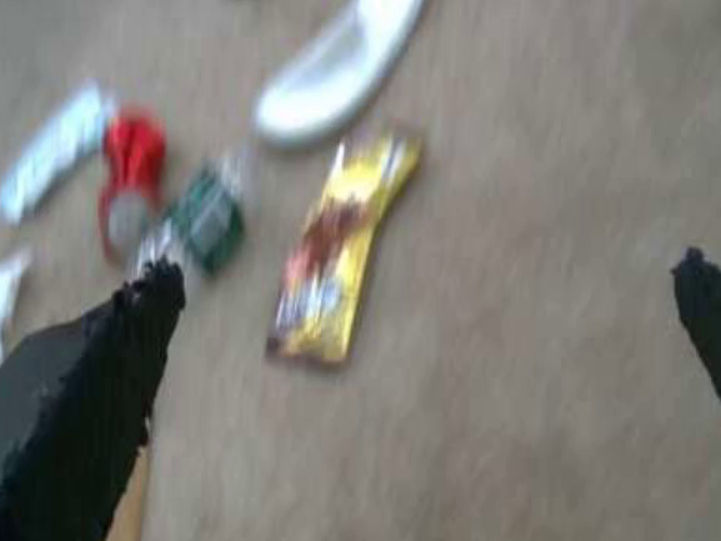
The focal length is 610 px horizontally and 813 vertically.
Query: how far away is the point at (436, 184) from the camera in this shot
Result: 56.1 centimetres
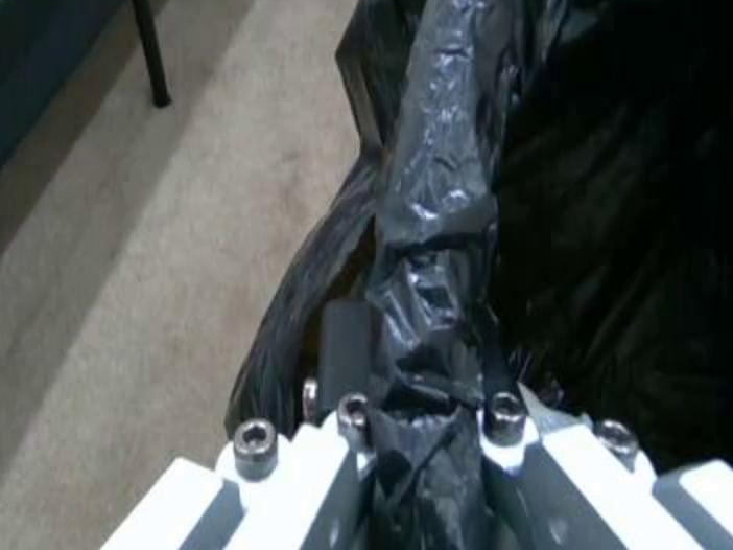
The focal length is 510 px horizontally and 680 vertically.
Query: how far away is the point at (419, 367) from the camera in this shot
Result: 9.5 centimetres
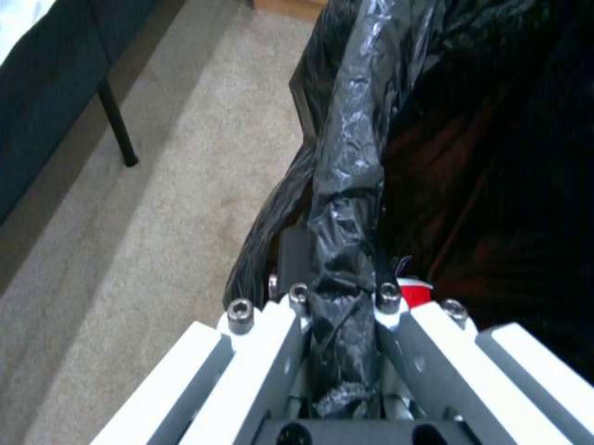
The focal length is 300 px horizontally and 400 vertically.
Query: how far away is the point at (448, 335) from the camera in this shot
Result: 7.3 centimetres
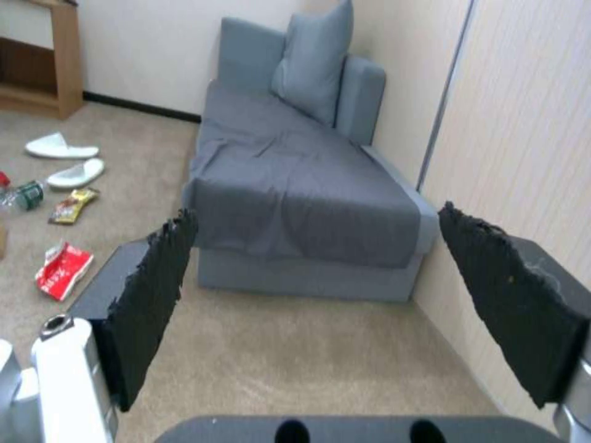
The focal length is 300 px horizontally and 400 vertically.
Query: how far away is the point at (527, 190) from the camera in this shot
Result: 78.0 centimetres
